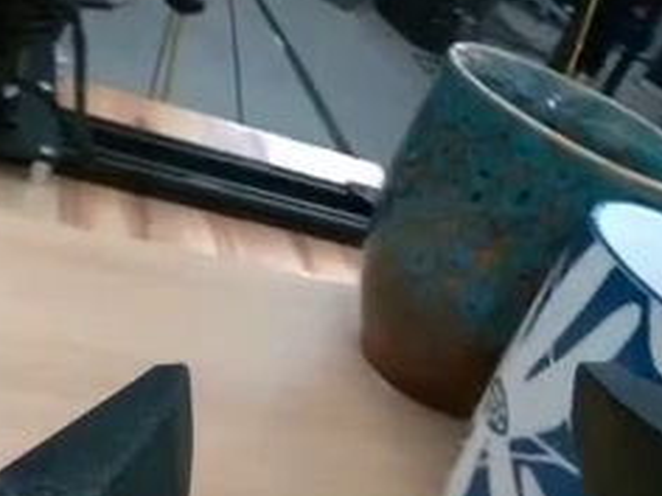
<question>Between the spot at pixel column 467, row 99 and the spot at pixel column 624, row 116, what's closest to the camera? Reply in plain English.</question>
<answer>Of the spot at pixel column 467, row 99 and the spot at pixel column 624, row 116, the camera is closer to the spot at pixel column 467, row 99.</answer>
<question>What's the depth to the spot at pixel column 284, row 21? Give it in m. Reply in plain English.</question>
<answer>The spot at pixel column 284, row 21 sits 3.786 m from the camera.</answer>
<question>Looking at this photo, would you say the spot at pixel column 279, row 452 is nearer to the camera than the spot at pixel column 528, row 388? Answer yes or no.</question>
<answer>no</answer>
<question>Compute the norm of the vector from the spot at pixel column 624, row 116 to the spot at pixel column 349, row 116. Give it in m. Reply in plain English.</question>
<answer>From the spot at pixel column 624, row 116 to the spot at pixel column 349, row 116 it is 2.833 m.</answer>
